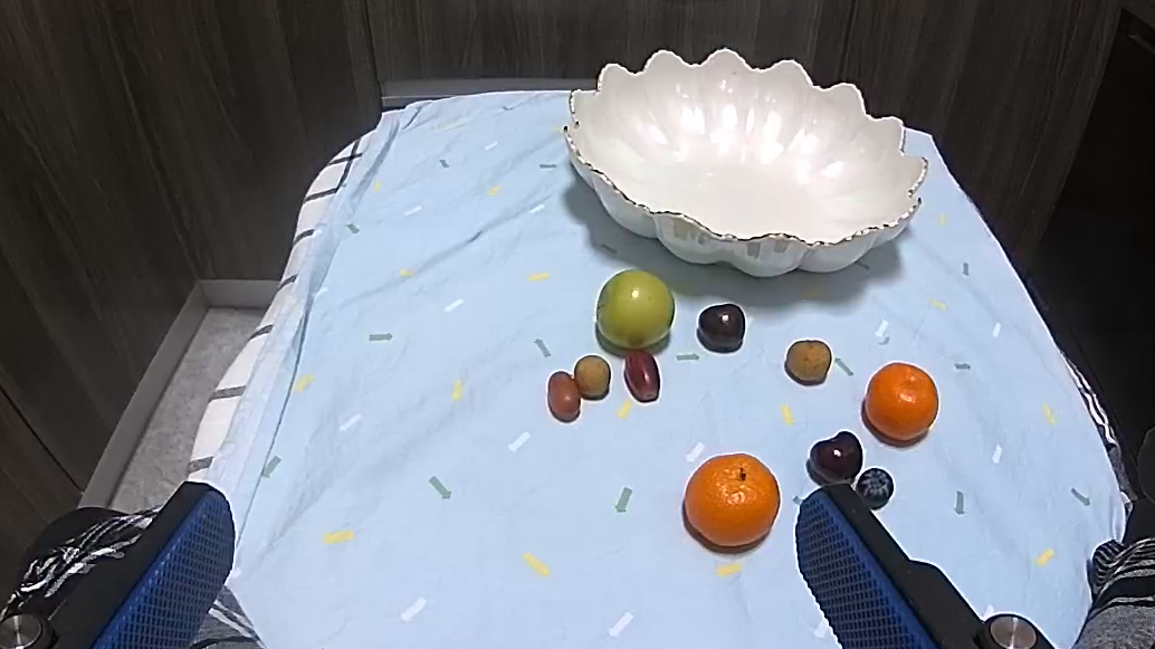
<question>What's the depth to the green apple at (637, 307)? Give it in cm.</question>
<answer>40 centimeters.</answer>
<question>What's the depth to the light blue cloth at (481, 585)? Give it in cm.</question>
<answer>31 centimeters.</answer>
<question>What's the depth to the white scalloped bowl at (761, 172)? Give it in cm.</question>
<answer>57 centimeters.</answer>
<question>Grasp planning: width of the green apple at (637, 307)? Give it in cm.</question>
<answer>5 centimeters.</answer>
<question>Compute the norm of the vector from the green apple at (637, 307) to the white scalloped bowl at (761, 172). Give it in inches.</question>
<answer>10 inches.</answer>
